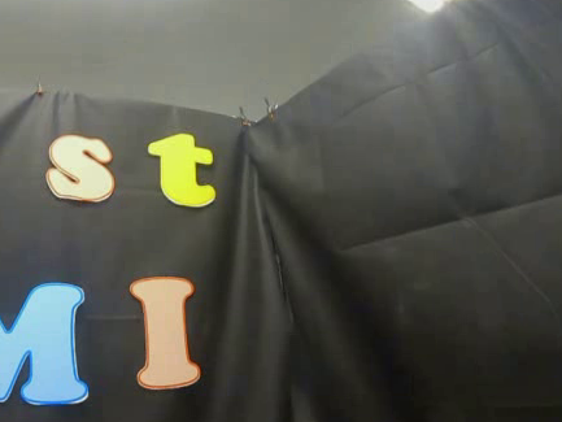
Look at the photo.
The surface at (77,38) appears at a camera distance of 95.8 inches.
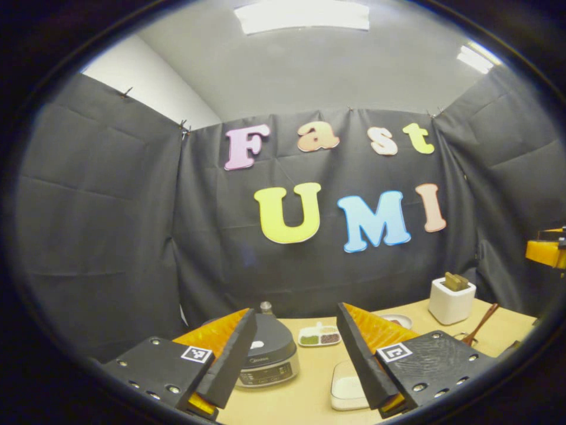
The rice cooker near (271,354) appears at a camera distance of 10.8 inches.
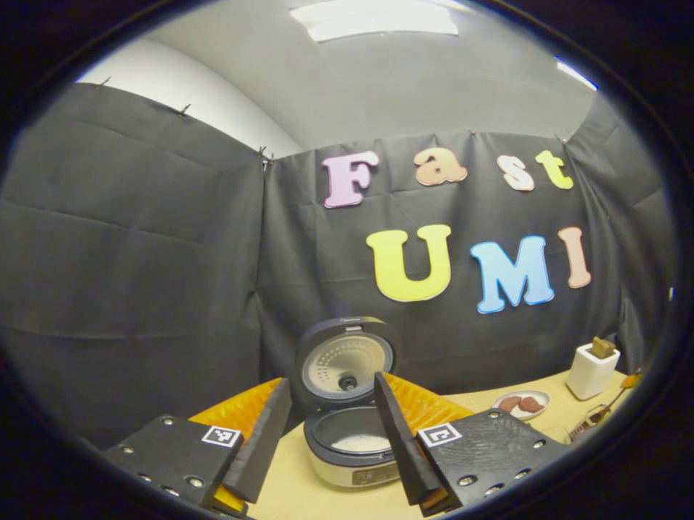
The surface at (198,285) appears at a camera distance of 30.0 inches.
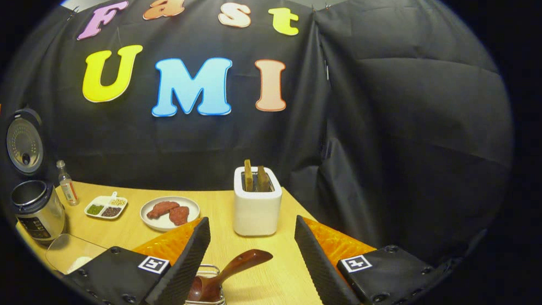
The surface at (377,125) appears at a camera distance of 26.2 inches.
